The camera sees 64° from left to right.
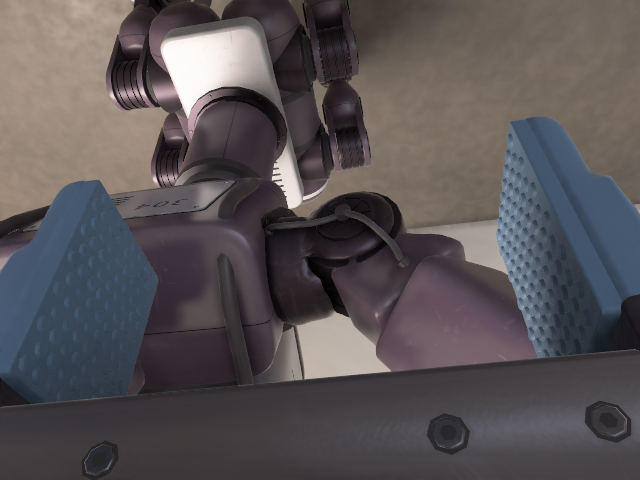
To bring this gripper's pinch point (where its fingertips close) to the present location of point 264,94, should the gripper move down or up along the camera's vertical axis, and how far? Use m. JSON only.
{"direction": "up", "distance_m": 0.267}

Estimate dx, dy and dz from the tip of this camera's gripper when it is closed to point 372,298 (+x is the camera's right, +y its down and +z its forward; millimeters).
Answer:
(47, 57, 307)

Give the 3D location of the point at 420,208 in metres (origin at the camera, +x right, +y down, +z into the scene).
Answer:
(0.382, -0.120, 1.958)

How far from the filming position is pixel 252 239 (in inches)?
18.65

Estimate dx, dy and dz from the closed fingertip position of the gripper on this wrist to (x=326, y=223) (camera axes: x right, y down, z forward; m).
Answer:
(0.009, -0.009, 0.370)

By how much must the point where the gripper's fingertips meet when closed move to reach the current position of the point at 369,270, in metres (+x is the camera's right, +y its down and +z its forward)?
(0.047, 0.035, 0.329)

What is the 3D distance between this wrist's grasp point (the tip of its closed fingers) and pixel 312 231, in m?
0.37

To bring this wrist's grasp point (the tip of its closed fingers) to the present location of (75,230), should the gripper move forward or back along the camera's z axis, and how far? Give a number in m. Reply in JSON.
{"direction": "back", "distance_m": 0.020}

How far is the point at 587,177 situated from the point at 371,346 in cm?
163.7

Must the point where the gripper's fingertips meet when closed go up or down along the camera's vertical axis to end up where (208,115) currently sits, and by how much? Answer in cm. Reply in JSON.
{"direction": "up", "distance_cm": 22.0}

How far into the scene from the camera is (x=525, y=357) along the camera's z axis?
0.34 m

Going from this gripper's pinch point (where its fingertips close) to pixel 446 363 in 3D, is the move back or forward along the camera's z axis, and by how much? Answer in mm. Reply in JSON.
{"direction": "forward", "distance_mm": 245}

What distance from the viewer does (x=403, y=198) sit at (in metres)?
1.93

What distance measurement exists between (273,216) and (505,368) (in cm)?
47.7

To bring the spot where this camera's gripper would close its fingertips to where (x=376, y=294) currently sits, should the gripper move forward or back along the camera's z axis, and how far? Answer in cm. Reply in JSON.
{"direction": "forward", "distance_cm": 30.8}

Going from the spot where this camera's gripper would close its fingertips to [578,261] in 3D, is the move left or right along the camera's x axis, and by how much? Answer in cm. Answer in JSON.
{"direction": "right", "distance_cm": 4.4}

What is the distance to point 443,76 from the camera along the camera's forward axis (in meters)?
1.58

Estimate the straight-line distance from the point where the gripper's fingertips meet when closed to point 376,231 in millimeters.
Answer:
338

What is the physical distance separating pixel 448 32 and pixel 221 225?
1.26 m

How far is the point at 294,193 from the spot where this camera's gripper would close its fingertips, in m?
1.02
